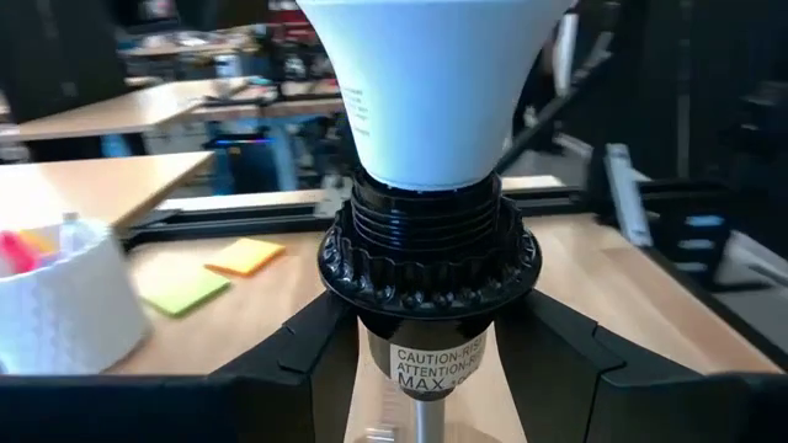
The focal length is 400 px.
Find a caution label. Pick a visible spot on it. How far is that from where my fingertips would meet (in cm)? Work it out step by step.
Where the fingertips would meet: at (433, 294), depth ≈ 11.0 cm
Caution label: at (427, 371), depth ≈ 9.6 cm
Ahead = object depth - fingertip depth = 9.6 - 11.0 = -1.4 cm
Right of the fingertips ≈ -0.3 cm
Down from the fingertips ≈ 1.6 cm
Total distance = sqrt(ahead^2 + right^2 + down^2) = sqrt((-1.4)^2 + (-0.3)^2 + 1.6^2) = 2.1 cm
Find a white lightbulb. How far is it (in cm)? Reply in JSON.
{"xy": [434, 57], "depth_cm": 6.2}
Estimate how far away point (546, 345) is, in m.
0.075
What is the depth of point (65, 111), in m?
2.244
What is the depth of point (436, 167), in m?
0.075
